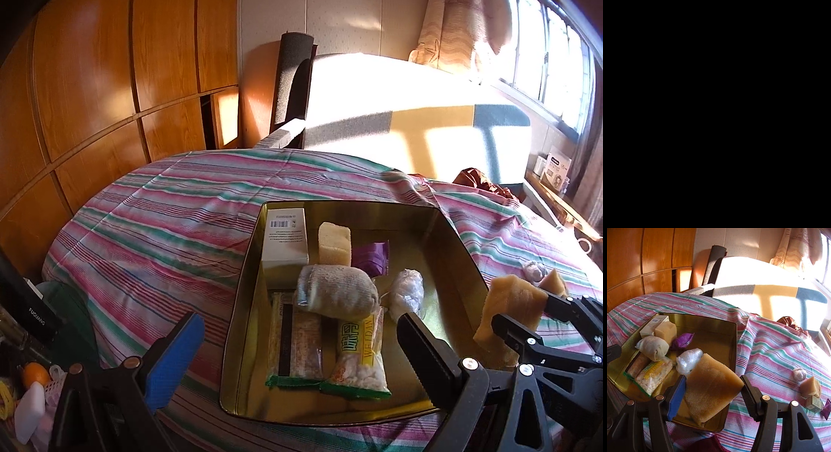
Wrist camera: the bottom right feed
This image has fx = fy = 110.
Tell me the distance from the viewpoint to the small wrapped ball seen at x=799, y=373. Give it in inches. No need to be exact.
9 in

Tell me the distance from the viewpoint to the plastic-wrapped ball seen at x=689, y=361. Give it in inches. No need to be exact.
9 in

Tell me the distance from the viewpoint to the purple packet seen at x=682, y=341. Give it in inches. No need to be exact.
10 in

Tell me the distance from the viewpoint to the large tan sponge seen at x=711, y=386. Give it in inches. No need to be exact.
4 in

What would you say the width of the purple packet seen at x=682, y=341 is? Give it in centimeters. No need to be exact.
3 cm

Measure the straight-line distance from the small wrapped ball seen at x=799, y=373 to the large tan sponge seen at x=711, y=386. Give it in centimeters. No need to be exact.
27 cm

